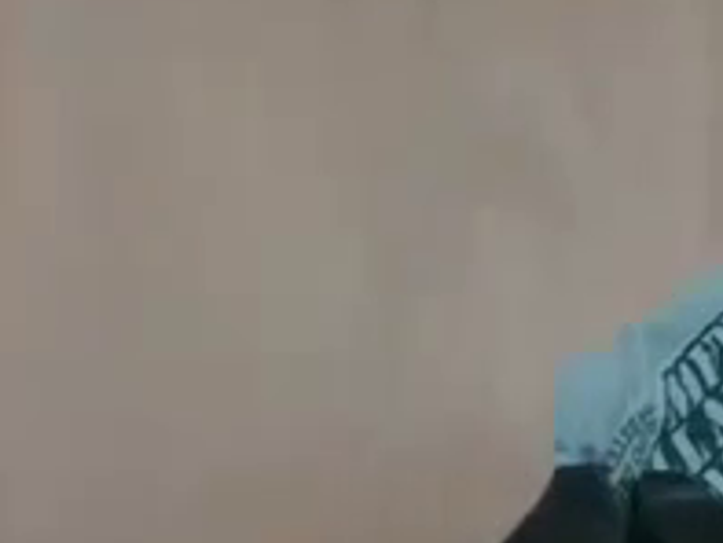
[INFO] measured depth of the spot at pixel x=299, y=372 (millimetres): 215
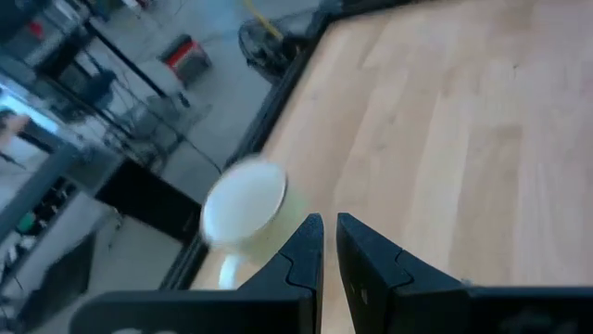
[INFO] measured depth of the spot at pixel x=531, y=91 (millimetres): 348
